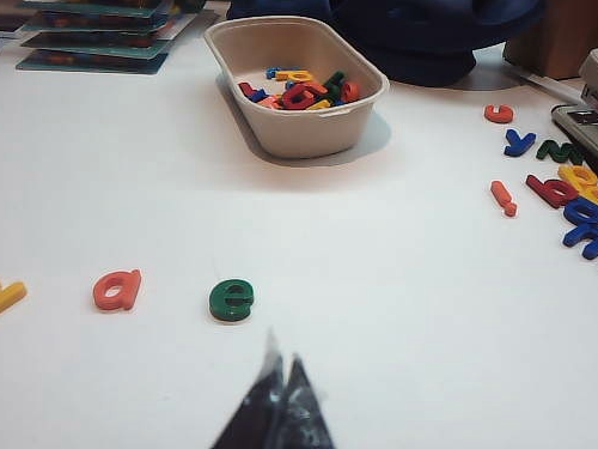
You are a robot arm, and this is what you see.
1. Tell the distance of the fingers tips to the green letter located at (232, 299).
191 millimetres.
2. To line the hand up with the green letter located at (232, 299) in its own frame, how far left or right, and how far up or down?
Left by 47 millimetres / down by 125 millimetres.
